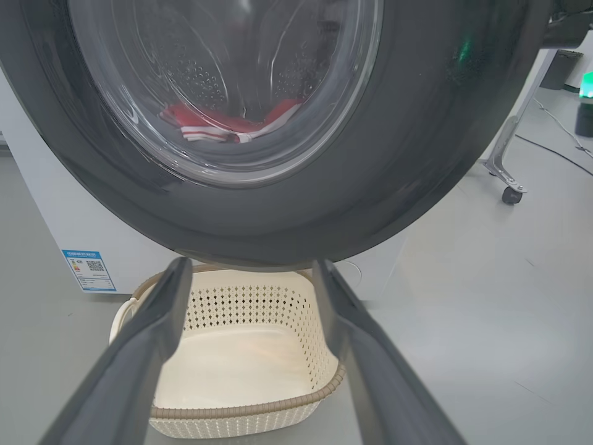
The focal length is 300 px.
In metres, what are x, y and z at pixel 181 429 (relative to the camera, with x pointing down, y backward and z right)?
(0.234, -0.314, -0.128)

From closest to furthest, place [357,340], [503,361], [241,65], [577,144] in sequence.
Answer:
[357,340]
[241,65]
[503,361]
[577,144]

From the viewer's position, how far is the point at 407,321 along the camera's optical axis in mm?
618

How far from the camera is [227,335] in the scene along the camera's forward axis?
20.53 inches

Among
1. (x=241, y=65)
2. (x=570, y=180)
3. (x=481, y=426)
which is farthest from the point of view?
(x=570, y=180)

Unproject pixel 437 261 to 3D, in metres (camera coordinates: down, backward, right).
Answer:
(0.096, -0.783, 0.343)

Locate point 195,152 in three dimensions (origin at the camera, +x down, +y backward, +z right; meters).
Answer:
(-0.092, -0.391, -0.133)

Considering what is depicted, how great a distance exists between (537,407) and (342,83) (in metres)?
0.59

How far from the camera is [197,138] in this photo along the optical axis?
1.278 feet

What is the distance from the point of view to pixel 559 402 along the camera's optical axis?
519mm

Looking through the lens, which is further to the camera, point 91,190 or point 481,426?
point 481,426

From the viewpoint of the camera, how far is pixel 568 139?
1.73 m

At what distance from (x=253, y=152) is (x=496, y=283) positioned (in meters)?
0.66

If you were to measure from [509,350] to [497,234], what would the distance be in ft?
1.36

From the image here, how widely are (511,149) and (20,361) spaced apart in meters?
1.89

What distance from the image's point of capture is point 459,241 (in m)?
0.87

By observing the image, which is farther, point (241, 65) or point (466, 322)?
point (466, 322)

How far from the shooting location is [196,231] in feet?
1.12

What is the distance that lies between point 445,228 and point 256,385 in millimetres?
697

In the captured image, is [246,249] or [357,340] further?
[246,249]

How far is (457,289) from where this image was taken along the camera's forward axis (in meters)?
0.71

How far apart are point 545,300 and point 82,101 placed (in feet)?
3.11

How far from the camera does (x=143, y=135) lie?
1.186 feet
